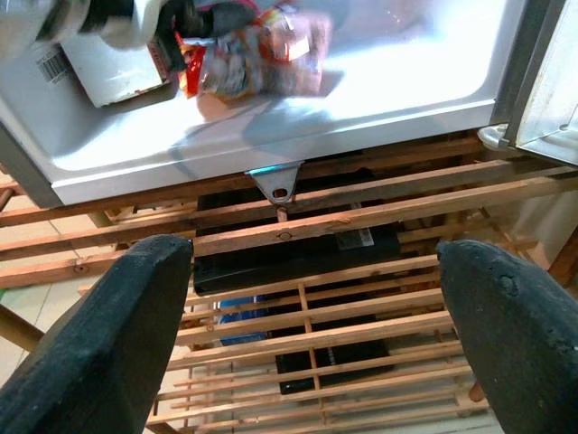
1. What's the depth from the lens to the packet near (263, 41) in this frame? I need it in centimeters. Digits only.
29.6
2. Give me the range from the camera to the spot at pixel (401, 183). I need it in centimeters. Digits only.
29.6
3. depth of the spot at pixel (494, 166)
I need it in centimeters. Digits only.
28.5
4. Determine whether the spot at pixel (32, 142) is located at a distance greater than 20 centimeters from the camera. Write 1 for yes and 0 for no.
1
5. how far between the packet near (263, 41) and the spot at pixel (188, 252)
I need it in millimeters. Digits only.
252
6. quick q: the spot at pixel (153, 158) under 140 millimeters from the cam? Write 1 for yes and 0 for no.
0
